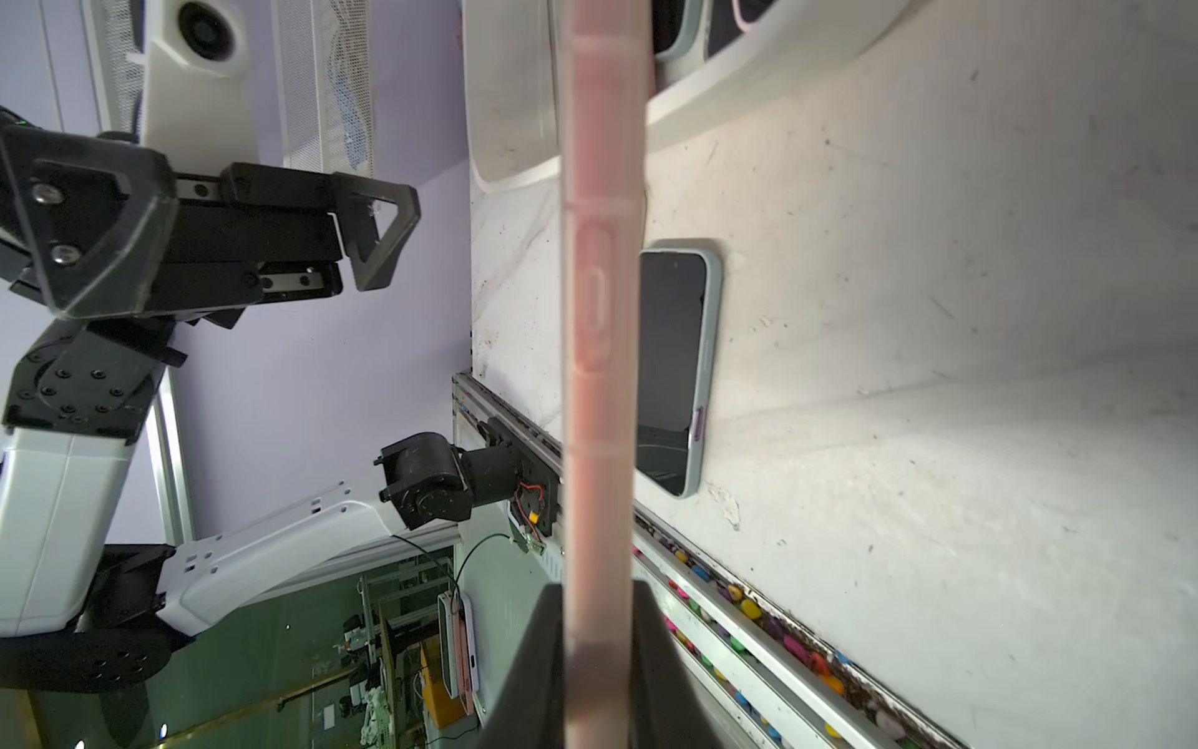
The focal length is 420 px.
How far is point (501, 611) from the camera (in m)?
0.627
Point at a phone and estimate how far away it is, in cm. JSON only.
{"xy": [680, 274], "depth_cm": 25.9}
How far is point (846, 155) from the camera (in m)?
0.185
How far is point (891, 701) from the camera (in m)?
0.193
